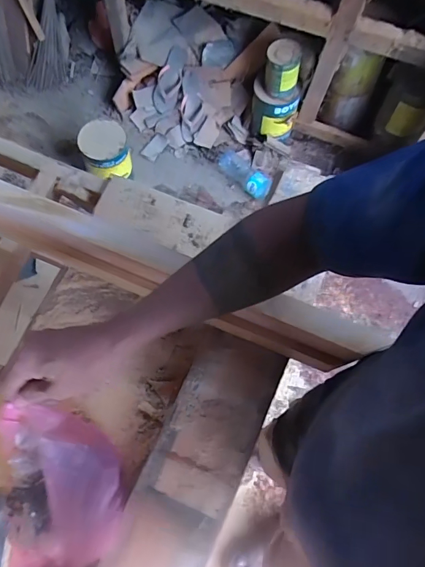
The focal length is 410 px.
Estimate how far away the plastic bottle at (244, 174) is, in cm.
149.8
